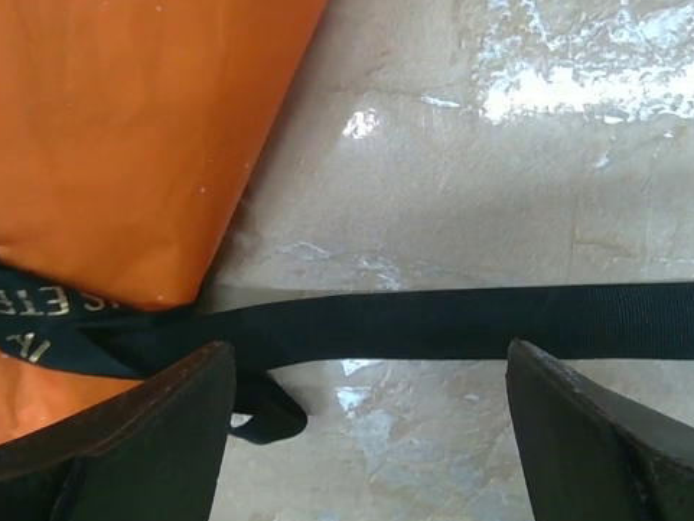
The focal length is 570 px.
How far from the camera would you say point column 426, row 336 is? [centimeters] Around 19.8 cm
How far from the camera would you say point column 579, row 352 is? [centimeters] Around 18.1 cm
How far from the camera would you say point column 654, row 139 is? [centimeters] Around 16.6 cm
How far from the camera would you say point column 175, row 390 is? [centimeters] Around 10.7 cm
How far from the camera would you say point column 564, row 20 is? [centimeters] Around 17.1 cm
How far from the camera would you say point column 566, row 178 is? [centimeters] Around 17.7 cm
